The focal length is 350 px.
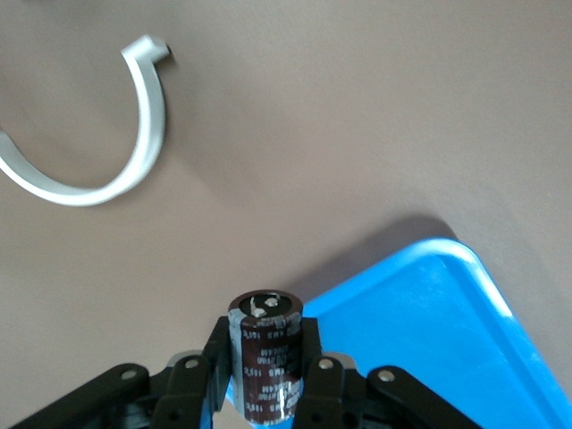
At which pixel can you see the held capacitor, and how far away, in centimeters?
(265, 365), 12.8 centimeters

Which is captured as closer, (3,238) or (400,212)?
(400,212)

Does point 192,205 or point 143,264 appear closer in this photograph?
point 192,205

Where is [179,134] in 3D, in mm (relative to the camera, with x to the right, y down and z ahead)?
(-93, -71, 292)

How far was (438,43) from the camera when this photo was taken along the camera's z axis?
9.78 inches

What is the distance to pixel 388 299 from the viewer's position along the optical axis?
31.2cm

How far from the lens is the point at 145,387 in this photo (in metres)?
0.109

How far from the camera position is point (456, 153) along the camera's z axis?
27.0cm

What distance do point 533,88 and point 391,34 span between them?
11.1cm

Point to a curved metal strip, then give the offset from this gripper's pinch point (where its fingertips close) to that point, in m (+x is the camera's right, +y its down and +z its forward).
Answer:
(154, 116), offset (-0.095, -0.142, 0.106)

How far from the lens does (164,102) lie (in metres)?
0.285

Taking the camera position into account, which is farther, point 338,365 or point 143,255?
point 143,255

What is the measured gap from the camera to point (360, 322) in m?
0.323

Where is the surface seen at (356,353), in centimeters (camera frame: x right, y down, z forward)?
(6.5, 13.1, 33.4)

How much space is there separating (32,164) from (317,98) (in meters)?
0.267

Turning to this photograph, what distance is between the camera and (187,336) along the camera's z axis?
0.356m

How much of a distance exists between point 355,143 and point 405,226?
8.2 cm

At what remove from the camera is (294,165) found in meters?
0.288

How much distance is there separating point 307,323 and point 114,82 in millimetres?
257
